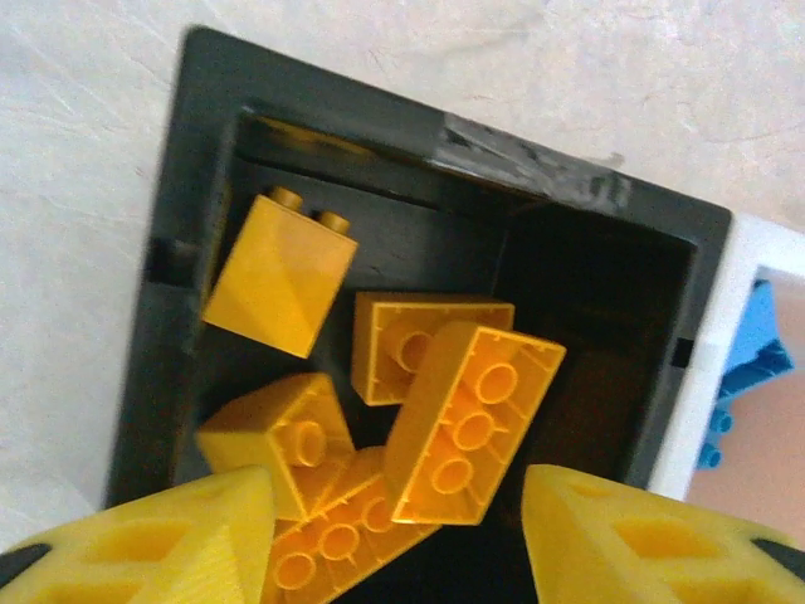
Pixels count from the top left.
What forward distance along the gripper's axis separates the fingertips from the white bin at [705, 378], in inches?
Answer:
1.3 in.
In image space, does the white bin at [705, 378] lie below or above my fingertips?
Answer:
Above.
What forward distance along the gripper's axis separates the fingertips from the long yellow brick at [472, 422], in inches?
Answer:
1.6 in.
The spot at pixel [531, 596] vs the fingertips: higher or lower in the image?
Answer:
Lower.
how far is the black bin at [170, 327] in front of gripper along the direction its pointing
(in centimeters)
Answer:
0.6 cm.
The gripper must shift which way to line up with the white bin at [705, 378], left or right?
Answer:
Right.
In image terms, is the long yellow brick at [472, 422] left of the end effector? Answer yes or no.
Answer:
No.
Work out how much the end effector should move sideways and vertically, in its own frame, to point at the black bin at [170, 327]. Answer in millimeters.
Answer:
39 mm to the left and 32 mm up.
